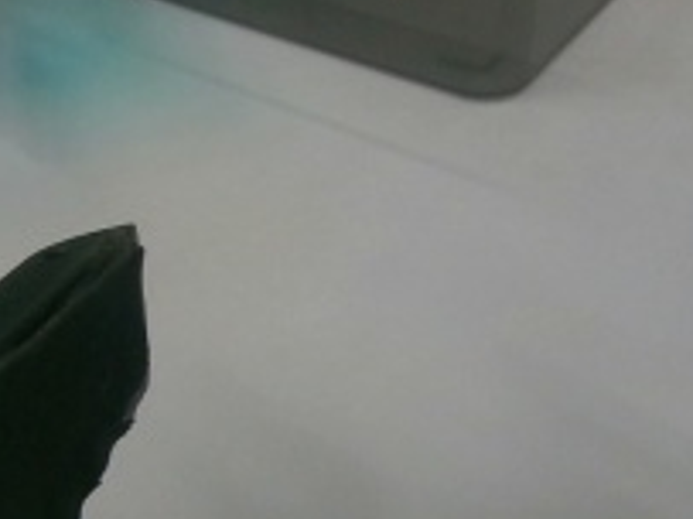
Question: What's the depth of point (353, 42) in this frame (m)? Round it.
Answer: I'd say 0.30 m.

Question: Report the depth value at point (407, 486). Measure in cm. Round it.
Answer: Around 18 cm.

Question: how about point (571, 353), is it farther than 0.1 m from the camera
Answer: yes

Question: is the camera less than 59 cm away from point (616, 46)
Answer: yes

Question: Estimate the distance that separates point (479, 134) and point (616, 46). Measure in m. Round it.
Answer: They're about 0.09 m apart.

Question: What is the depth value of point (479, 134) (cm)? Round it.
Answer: 27 cm from the camera.

